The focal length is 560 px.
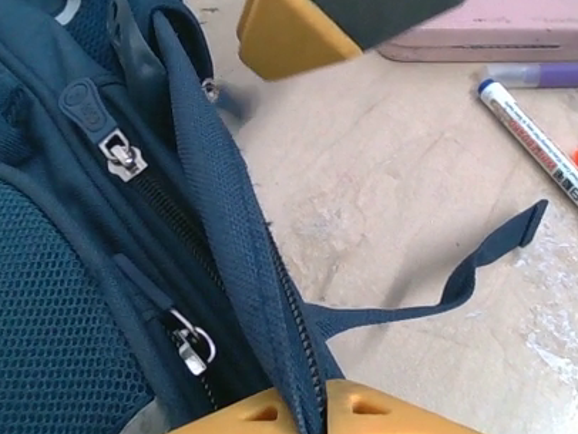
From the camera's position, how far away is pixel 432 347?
248 millimetres

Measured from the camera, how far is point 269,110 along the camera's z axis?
1.086 ft

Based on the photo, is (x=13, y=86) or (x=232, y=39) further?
(x=232, y=39)

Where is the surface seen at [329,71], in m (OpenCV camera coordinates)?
(0.026, -0.093, 0.354)

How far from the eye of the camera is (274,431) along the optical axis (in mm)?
74

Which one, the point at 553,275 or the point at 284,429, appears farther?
the point at 553,275

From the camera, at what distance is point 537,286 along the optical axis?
10.59 inches

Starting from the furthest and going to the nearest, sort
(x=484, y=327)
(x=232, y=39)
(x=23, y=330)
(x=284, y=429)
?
(x=232, y=39) > (x=484, y=327) > (x=23, y=330) > (x=284, y=429)

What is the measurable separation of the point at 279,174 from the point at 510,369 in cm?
14.9

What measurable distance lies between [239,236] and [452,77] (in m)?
0.303

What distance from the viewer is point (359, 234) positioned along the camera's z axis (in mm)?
282

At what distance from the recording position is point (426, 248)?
0.915 feet

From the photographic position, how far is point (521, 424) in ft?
0.755

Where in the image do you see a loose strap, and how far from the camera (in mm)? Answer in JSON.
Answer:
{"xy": [461, 281], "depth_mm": 259}

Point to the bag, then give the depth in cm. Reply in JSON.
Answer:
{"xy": [13, 251], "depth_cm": 16.0}

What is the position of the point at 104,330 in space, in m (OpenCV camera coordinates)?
(-0.049, 0.030, 0.149)

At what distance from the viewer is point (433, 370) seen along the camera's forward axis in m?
0.242

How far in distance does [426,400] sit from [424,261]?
0.228ft

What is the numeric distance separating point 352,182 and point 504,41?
0.499ft
